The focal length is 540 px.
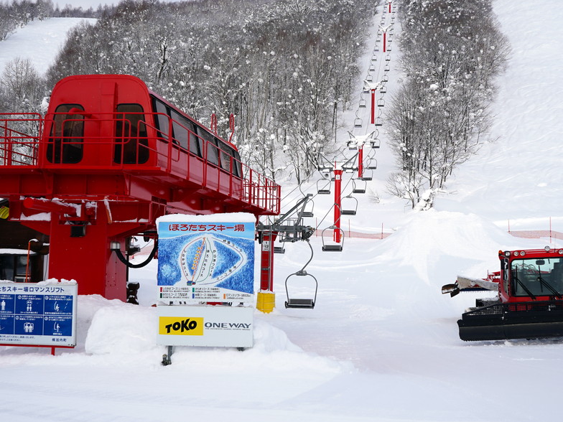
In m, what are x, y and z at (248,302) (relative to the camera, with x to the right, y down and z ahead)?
(-0.50, 1.42, 8.32)

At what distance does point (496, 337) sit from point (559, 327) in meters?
1.29

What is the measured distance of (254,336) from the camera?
8502 mm

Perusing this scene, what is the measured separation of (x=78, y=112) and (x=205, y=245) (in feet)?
15.9

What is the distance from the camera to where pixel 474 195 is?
40.8 metres

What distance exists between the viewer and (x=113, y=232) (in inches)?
447

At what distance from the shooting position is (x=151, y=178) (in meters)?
11.0

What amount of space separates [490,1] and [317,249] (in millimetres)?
56531

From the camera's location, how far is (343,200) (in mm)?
41641

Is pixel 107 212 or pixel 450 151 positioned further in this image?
pixel 450 151

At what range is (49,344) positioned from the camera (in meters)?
8.73

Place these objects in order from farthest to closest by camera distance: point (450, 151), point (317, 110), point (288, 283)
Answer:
1. point (317, 110)
2. point (450, 151)
3. point (288, 283)

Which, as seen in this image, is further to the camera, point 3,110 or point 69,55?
point 69,55

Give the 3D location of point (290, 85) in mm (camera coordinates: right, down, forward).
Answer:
(950, -12884, 55593)

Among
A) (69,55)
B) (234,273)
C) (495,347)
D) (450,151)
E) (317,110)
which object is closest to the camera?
(234,273)

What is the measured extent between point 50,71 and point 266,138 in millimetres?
27590

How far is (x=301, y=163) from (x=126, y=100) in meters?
38.0

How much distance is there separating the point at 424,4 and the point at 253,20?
22824 mm

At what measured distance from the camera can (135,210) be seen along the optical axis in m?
11.2

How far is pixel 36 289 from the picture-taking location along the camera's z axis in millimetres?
8890

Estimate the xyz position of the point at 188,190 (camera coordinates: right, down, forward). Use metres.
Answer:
(-2.19, -0.48, 12.76)

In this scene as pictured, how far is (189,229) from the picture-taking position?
28.6 feet
